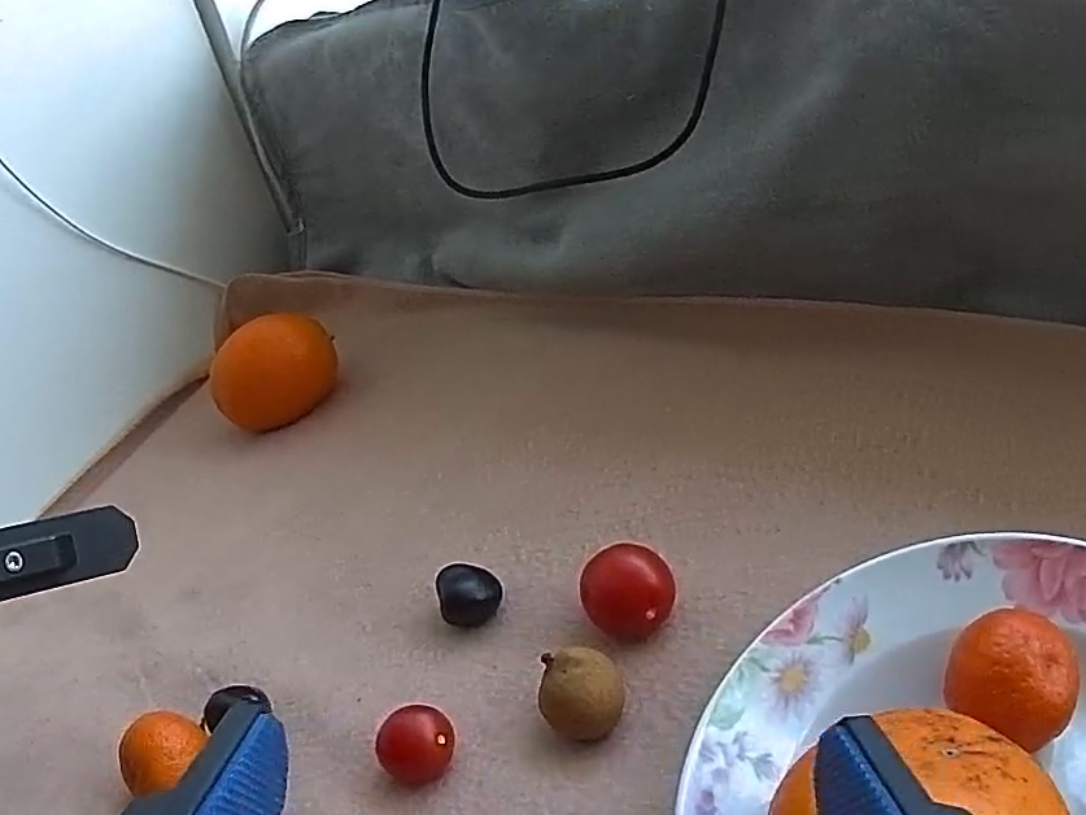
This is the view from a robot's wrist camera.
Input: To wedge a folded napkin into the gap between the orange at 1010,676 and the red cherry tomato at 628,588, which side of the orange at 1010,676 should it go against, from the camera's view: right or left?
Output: Left.
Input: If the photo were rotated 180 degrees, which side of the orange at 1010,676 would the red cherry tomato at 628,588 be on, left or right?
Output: Right.
